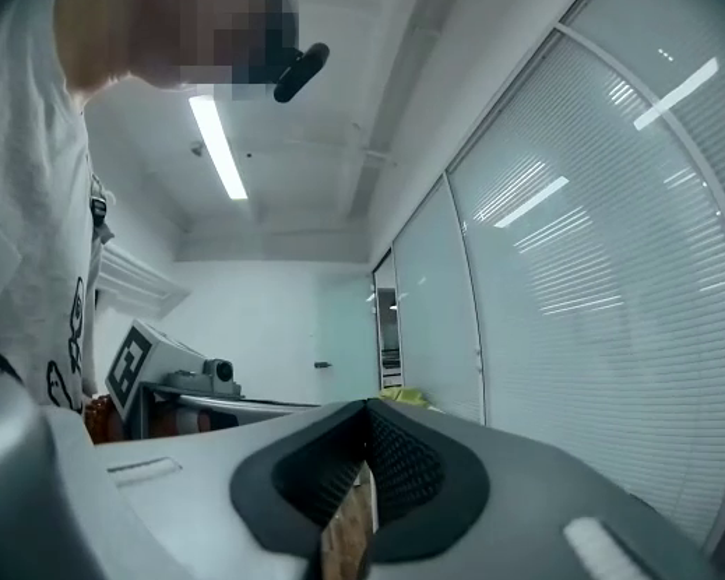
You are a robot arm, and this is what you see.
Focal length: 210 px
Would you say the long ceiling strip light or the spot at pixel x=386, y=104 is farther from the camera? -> Looks like the spot at pixel x=386, y=104.
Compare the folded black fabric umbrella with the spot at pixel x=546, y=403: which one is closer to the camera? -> I'd need a view that shows the folded black fabric umbrella, and this one doesn't.
